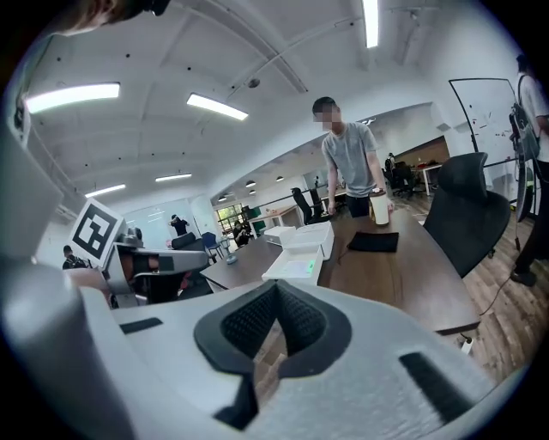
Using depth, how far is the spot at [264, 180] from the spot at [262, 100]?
I'd say 134.3 in.
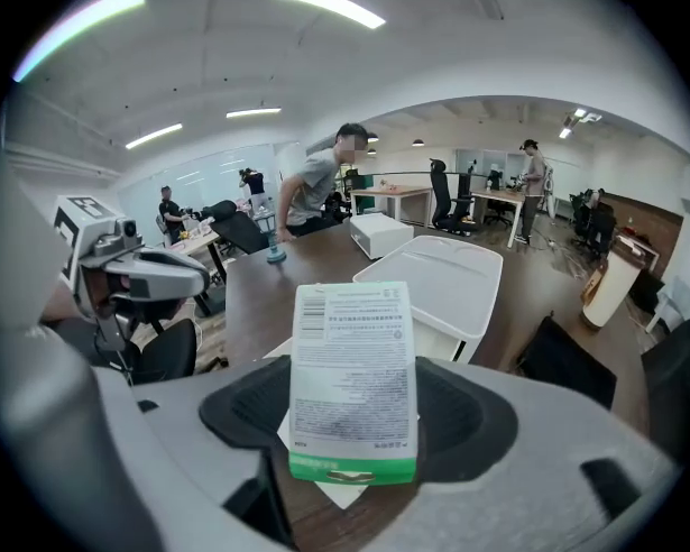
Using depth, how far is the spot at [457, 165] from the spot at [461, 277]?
I'd say 197.3 in.
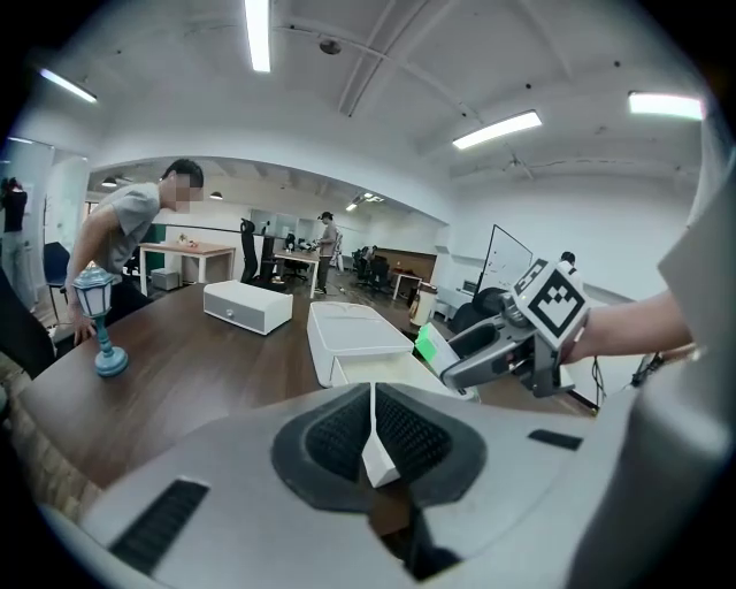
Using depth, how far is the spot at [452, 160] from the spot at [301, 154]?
I'd say 110.0 in.
